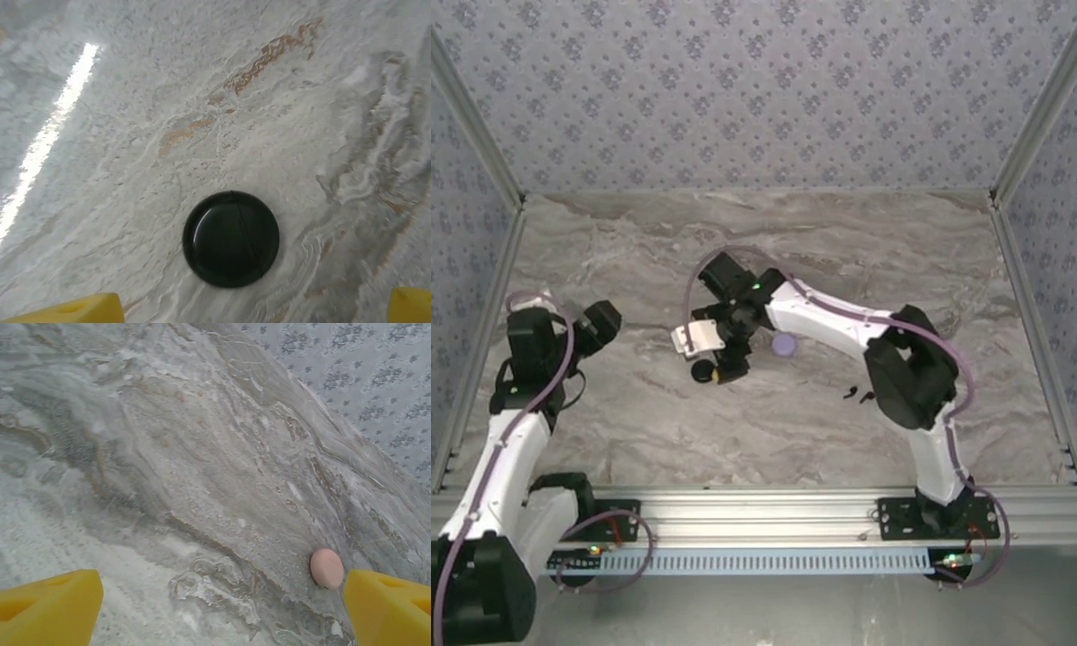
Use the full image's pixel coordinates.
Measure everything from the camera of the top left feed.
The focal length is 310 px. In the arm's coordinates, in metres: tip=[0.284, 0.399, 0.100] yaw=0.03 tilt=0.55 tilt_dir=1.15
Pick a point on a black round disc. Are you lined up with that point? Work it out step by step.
Black round disc: pixel (230, 239)
Going straight down, the gripper lands at: (222, 266)
Offset right in the image ≈ 0.003 m
Offset up in the image ≈ 0.013 m
Image right, in the arm's axes = (cos(yaw), sin(yaw)) = (cos(0.03), sin(0.03)) = (1.000, 0.030)
Image up, in the arm's axes = (-sin(yaw), cos(yaw)) = (-0.030, 1.000)
Move = offset right × image right + offset up × image up = 0.003 × (1.000, 0.030) + 0.013 × (-0.030, 1.000) = (0.003, 0.013) m
Target = tip + move = (0.284, 0.399) + (0.003, 0.013) = (0.287, 0.412) m
Distance to move = √(0.003² + 0.013²) = 0.013 m
Lined up (within 0.02 m)? 0.013 < 0.02, so yes
